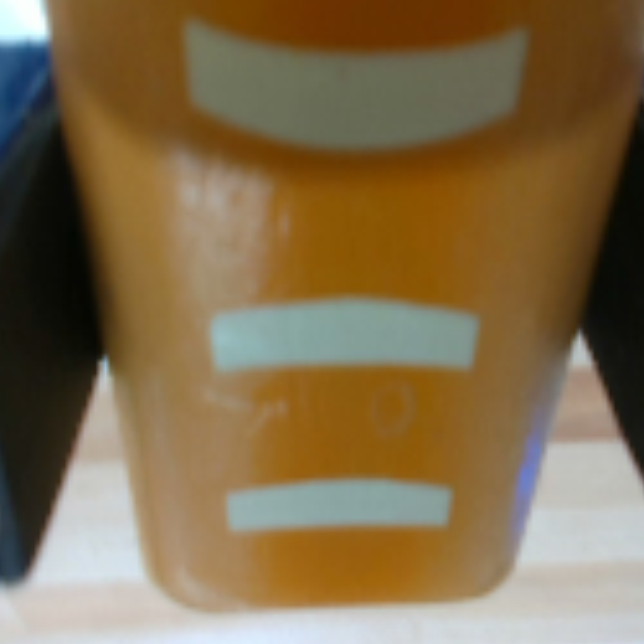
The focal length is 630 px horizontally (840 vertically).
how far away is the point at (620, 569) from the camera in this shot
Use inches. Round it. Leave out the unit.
13

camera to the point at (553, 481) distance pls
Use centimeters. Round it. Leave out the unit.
29

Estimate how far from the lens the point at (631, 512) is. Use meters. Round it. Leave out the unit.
0.30

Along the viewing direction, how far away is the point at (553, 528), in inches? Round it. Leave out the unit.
12

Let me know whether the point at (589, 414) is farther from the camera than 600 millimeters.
No

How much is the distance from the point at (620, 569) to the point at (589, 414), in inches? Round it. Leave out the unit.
4

